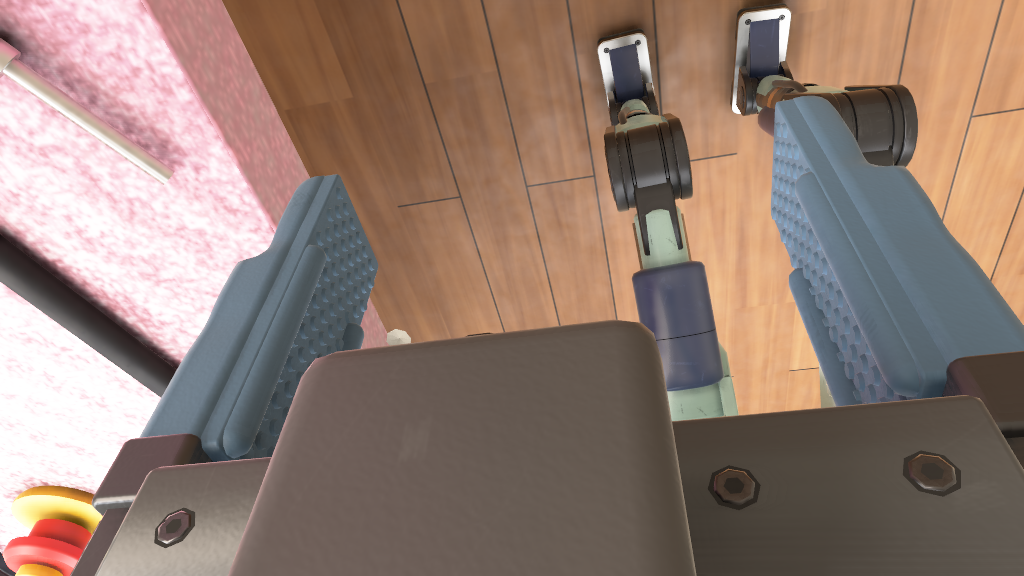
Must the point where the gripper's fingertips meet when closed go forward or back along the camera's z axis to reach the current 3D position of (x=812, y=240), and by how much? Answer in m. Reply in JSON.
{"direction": "back", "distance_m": 0.033}

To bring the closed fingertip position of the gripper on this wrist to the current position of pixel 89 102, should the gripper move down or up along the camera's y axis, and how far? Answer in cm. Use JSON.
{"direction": "up", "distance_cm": 4.6}

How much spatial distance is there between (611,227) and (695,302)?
24.23 inches

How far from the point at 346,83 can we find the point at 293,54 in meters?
0.088

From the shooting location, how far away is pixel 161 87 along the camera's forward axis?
0.246m

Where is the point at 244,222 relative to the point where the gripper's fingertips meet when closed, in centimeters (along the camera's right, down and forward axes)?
(-12.3, -0.6, 13.1)

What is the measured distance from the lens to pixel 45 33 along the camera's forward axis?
23.3cm

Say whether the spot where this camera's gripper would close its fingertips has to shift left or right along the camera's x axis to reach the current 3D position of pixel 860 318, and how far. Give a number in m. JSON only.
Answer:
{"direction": "right", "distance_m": 0.038}

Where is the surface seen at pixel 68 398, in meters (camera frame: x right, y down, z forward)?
(-0.247, 0.062, 0.379)

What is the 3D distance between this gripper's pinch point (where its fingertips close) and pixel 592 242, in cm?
114.0

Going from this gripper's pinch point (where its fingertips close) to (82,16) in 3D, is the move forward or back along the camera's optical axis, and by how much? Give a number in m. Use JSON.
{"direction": "forward", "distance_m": 0.072}

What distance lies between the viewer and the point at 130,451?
0.099 m

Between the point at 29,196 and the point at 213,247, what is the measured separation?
74mm

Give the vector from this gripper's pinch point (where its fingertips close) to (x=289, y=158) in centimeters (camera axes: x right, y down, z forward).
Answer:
(-11.2, -3.7, 15.5)

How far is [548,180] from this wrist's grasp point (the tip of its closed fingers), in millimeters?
1050

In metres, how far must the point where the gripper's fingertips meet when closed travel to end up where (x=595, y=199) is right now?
1.078

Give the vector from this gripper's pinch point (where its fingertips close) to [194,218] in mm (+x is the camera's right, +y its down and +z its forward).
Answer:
(-144, -7, 131)

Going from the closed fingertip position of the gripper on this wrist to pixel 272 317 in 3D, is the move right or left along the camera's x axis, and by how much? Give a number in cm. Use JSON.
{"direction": "left", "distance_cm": 5.2}

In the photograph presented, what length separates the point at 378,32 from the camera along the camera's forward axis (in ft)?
3.342

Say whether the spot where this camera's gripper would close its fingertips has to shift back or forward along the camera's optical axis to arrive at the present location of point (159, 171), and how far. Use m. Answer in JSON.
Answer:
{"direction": "forward", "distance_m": 0.102}
